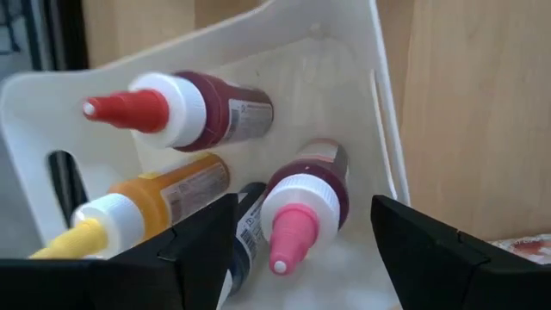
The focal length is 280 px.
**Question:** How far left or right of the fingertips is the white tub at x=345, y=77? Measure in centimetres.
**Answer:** 3.2 cm to the right

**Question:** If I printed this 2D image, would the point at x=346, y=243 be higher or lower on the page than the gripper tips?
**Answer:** lower

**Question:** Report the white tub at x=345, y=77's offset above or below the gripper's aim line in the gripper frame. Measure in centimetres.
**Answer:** 4.3 cm up

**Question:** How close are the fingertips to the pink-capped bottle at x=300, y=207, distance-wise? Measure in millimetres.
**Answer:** 21 mm

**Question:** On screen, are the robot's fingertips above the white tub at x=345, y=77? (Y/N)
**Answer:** N

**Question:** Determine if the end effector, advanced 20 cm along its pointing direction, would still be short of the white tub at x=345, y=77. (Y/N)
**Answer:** N

